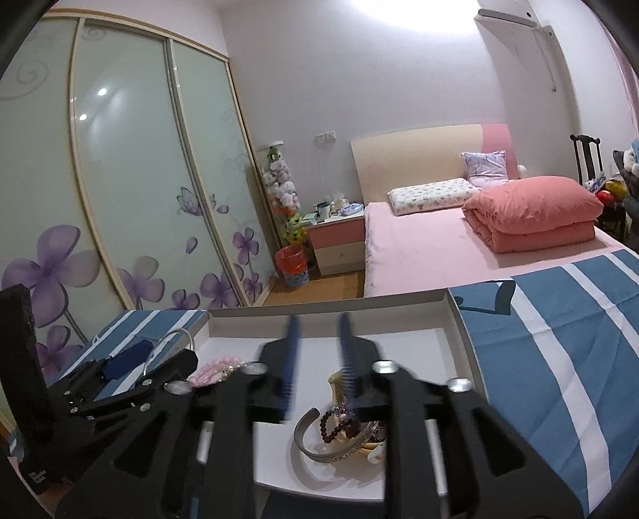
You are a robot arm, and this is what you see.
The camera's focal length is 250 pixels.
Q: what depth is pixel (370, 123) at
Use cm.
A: 181.0
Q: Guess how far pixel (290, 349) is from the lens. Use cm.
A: 9.2
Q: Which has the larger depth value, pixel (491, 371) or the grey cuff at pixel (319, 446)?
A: pixel (491, 371)
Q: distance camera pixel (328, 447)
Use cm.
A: 13.5
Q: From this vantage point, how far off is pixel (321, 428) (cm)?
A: 15.2
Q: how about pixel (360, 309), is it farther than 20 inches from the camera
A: no
